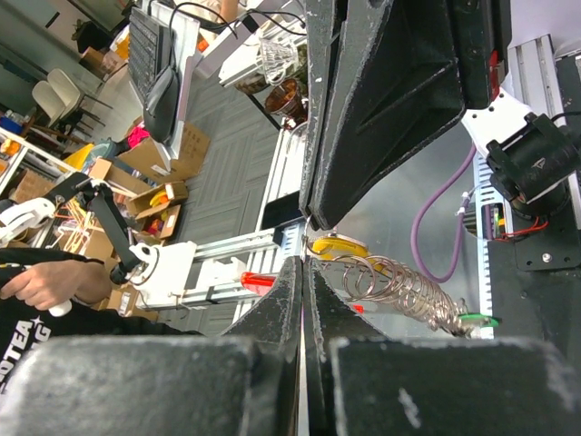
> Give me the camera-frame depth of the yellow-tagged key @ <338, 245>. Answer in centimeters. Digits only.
15.2
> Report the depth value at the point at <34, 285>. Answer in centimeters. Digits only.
75.0
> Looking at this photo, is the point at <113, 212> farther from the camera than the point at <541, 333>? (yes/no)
yes
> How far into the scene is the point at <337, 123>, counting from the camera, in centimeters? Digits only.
13.6
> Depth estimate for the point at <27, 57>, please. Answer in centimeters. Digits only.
451.6
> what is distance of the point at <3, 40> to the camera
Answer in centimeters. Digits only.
436.7
